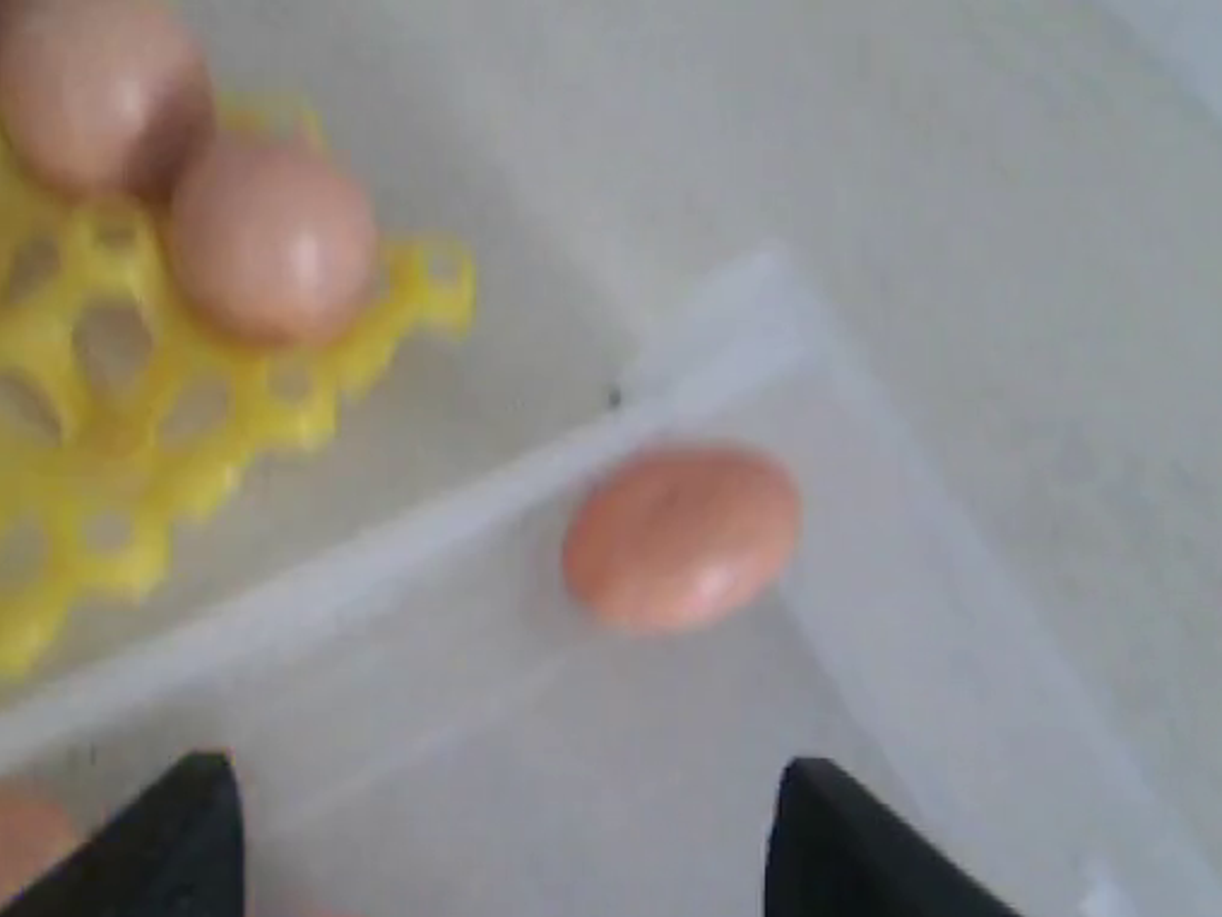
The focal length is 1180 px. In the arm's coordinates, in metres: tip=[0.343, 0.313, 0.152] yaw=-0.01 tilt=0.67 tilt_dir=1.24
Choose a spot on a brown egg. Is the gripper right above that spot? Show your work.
Brown egg: at (681, 537)
Going straight down, the gripper lands at: (334, 845)
Offset right in the image ≈ 0.064 m
Offset up in the image ≈ 0.065 m
Image right, in the arm's axes = (cos(yaw), sin(yaw)) = (cos(-0.01), sin(-0.01)) = (1.000, -0.010)
Image up, in the arm's axes = (-sin(yaw), cos(yaw)) = (0.010, 1.000)
Move = offset right · image right + offset up · image up = 0.064 · (1.000, -0.010) + 0.065 · (0.010, 1.000) = (0.065, 0.064) m
Goal = tip + move = (0.343, 0.313) + (0.065, 0.064) = (0.408, 0.377) m
Length of the move = √(0.065² + 0.064²) = 0.091 m
Lined up (within 0.02 m)? 0.091 ≥ 0.02, so no
